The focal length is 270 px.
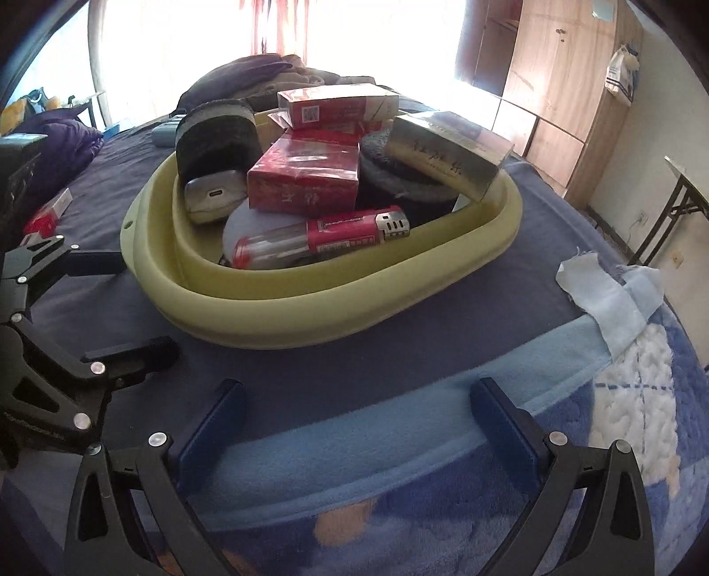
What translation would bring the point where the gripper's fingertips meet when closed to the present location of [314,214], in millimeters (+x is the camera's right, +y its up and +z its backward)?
(-28, 81, -15)

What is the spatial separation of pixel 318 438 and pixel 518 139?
68.69 inches

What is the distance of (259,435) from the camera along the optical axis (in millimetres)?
100

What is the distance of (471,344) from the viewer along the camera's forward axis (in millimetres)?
132

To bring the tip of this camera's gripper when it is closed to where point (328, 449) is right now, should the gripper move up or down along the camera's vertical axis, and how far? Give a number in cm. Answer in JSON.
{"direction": "down", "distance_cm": 2.4}

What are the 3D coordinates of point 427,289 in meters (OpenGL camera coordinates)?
(0.027, 0.003, -0.115)

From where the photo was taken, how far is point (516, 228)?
14.0 cm

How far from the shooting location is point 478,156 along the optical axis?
0.110 metres

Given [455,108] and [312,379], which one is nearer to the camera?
[312,379]

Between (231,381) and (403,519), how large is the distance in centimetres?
8.9

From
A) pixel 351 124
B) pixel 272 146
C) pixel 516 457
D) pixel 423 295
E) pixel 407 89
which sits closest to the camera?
pixel 516 457

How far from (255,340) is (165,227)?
0.109 metres

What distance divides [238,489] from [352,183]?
14.8cm

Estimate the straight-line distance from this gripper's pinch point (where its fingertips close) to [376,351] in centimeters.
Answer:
1.2

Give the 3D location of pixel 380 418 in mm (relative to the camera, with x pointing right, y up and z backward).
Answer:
(7, -51, -107)

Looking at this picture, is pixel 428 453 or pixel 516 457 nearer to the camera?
pixel 516 457

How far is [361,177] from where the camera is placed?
0.473 ft

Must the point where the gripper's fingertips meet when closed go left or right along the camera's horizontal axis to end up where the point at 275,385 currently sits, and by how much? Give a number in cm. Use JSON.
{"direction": "left", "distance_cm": 4.1}

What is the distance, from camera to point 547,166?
1.122 metres

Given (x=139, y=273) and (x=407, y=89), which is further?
(x=407, y=89)

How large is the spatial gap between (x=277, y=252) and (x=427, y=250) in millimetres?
69

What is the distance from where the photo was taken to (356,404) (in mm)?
113

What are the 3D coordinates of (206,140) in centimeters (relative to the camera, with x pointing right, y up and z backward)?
(-11.2, 11.1, -14.8)

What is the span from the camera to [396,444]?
0.099 m

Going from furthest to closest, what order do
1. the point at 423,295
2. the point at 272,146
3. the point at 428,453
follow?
1. the point at 272,146
2. the point at 423,295
3. the point at 428,453

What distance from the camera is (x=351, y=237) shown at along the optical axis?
0.123 meters

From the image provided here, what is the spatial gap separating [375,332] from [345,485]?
0.244ft
